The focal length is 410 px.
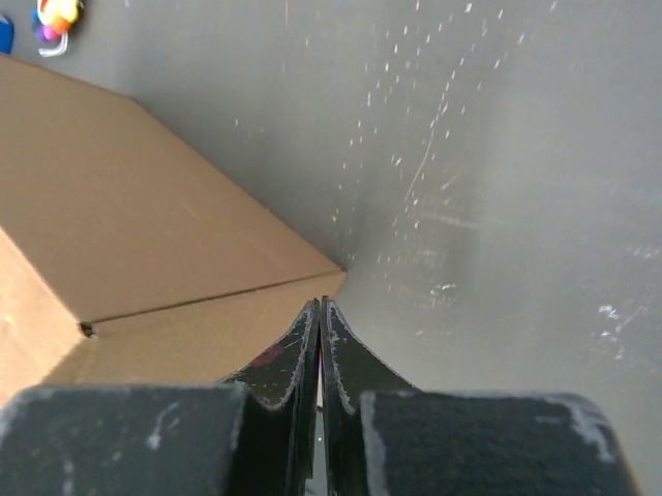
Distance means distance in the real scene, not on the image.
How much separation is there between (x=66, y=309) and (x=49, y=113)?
16.6 cm

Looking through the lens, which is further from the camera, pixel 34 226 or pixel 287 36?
pixel 287 36

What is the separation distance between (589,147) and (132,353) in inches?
9.21

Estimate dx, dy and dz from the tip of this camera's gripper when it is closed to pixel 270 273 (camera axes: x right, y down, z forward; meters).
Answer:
(-0.027, -0.009, 0.060)

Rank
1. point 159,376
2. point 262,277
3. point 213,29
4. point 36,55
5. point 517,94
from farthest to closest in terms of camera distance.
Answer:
point 36,55, point 213,29, point 517,94, point 262,277, point 159,376

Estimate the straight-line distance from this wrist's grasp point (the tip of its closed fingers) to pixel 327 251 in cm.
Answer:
13.5

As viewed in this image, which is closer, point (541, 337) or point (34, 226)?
point (34, 226)

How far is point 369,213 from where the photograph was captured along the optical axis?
26.7cm

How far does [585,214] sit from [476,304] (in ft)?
0.249

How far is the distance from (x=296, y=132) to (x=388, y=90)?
0.071m

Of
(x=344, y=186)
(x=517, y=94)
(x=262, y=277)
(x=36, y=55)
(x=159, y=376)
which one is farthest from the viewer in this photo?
(x=36, y=55)

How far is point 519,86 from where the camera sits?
0.224 m

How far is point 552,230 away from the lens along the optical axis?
0.724 feet

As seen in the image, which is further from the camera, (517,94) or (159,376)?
(517,94)

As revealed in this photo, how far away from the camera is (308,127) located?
283mm

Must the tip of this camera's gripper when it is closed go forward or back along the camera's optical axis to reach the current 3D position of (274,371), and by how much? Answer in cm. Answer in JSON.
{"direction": "back", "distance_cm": 6.6}

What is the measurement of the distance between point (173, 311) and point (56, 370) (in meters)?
0.038

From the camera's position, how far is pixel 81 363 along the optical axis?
0.119 m

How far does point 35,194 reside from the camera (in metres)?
0.152

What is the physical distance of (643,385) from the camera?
0.206m

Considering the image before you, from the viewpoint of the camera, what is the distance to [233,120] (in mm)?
312

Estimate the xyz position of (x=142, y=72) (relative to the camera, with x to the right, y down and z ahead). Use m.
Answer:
(-0.166, -0.157, 0.353)

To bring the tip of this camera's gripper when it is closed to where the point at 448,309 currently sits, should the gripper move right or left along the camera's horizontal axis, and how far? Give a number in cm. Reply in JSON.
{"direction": "right", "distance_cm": 7.6}

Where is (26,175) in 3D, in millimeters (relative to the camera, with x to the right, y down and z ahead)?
(-122, -31, 160)

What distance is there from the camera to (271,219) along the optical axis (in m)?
0.287

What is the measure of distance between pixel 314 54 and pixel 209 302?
0.656 ft

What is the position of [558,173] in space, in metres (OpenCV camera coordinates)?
(0.123, -0.043, 0.218)
